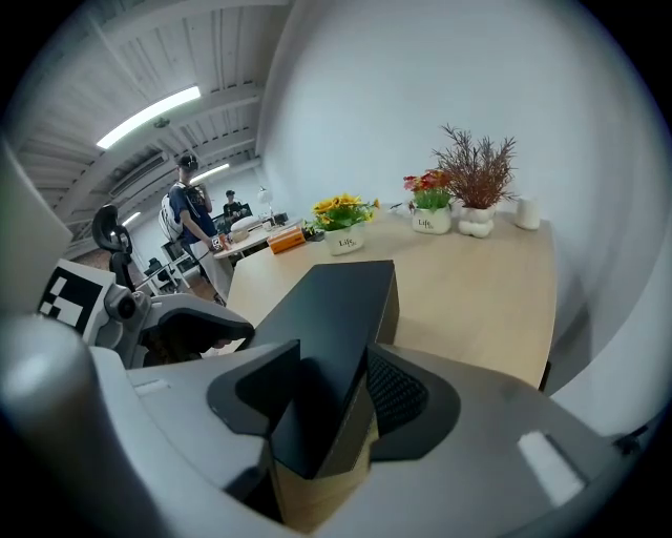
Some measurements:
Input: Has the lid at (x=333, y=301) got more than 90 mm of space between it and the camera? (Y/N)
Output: Y
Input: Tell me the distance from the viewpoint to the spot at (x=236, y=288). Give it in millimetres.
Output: 488
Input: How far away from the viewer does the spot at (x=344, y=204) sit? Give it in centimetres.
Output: 42.5
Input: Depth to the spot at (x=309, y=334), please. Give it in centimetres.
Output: 11.9
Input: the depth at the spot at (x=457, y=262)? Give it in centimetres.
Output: 29.7
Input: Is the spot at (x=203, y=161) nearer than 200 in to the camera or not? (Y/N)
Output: Y
